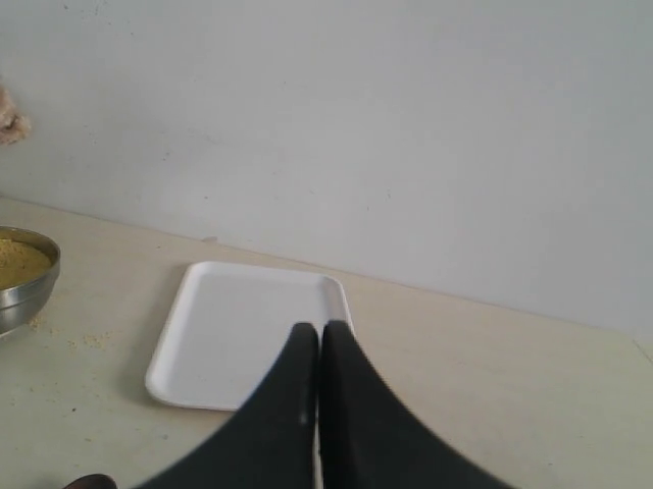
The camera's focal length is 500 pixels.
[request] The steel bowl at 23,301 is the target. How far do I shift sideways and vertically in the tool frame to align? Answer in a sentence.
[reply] It's 25.5 centimeters to the left and 14.3 centimeters down.
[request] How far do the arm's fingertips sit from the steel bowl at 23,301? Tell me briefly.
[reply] Around 41.0 centimeters, I'd say.
